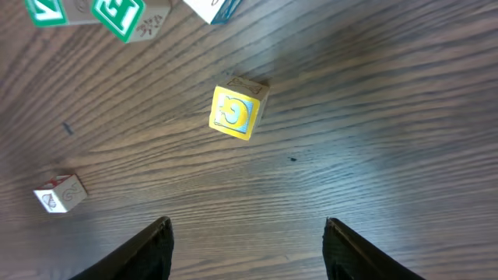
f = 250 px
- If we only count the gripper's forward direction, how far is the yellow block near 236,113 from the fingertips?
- 7.8 cm
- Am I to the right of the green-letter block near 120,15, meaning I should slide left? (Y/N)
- Y
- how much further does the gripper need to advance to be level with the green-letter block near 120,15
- 9.4 cm
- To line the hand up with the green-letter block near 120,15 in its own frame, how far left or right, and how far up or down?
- left by 7.6 cm, up by 7.6 cm
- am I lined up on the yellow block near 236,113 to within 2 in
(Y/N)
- Y
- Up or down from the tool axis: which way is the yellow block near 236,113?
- up
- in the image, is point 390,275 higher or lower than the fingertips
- lower
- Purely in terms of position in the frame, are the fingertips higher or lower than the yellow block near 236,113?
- lower
